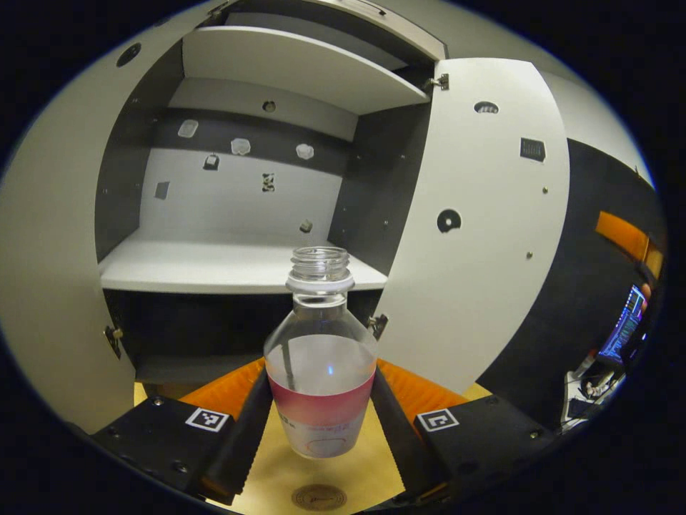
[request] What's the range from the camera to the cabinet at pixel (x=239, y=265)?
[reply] 12.0 in
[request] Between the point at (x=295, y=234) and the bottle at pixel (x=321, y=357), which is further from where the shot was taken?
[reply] the point at (x=295, y=234)
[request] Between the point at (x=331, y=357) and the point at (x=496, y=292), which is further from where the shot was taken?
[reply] the point at (x=496, y=292)
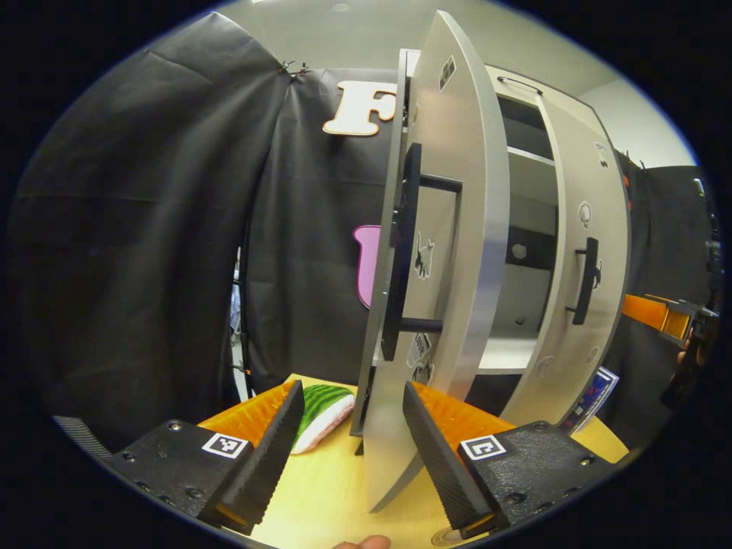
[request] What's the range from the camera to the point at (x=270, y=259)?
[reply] 27.0 in
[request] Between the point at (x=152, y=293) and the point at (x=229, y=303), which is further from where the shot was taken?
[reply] the point at (x=229, y=303)
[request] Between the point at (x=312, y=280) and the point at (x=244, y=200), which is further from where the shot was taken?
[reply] the point at (x=312, y=280)
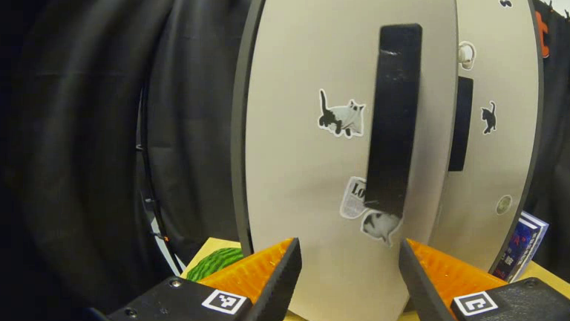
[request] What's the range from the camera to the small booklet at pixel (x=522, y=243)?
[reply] 11.0 in
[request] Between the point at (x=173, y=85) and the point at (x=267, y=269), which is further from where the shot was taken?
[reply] the point at (x=173, y=85)
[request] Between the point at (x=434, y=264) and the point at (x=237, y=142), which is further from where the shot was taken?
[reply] the point at (x=237, y=142)
